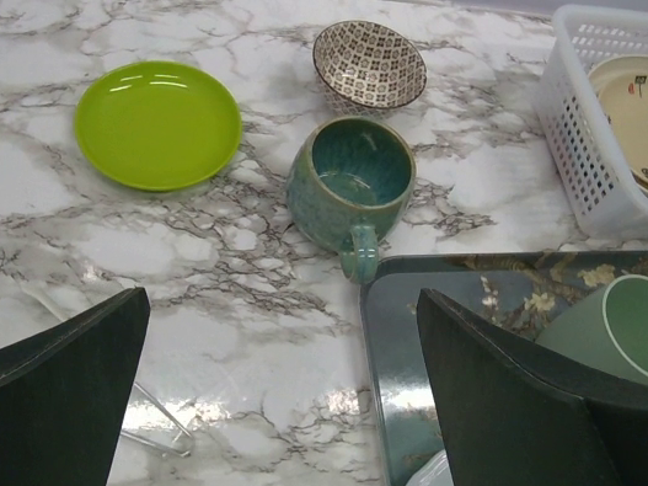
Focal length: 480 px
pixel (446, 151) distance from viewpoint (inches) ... 20.8
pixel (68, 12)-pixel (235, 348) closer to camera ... pixel (235, 348)
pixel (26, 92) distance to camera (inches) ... 17.5
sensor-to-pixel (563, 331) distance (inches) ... 15.1
